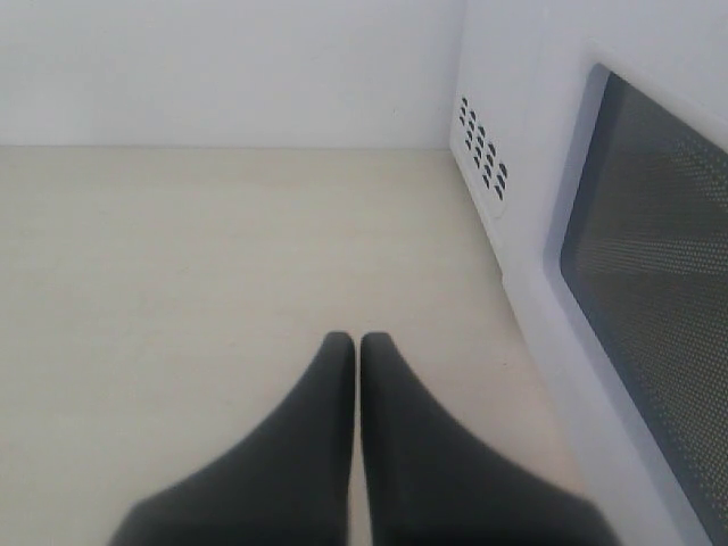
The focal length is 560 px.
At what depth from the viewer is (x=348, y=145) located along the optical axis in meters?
0.67

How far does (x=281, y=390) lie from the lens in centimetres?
35.8

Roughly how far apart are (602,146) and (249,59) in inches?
16.94

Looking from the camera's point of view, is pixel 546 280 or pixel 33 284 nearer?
pixel 546 280

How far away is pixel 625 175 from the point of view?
26.6 centimetres

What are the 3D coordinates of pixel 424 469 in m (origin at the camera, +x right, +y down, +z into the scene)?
(0.007, 0.025, 0.064)

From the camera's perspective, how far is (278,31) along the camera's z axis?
1.944 feet

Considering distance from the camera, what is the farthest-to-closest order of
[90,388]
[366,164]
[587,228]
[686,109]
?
[366,164] > [90,388] > [587,228] > [686,109]

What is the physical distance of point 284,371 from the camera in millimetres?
372

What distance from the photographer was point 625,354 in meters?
0.27

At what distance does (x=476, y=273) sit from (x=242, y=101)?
0.34 metres

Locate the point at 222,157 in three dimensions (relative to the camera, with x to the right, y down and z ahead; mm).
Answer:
(-163, -105, 655)

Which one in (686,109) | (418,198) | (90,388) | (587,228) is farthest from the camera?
(418,198)

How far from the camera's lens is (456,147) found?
605 mm

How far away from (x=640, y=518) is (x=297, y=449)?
0.779 feet

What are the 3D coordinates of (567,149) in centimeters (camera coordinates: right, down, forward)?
(12.3, -5.9, 33.7)

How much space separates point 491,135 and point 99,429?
1.186ft

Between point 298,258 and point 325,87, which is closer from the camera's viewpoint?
point 298,258

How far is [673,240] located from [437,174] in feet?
1.35

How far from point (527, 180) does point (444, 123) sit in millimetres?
288

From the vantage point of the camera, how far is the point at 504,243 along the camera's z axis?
17.33 inches

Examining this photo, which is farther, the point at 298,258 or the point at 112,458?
the point at 298,258

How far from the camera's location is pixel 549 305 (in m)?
0.34
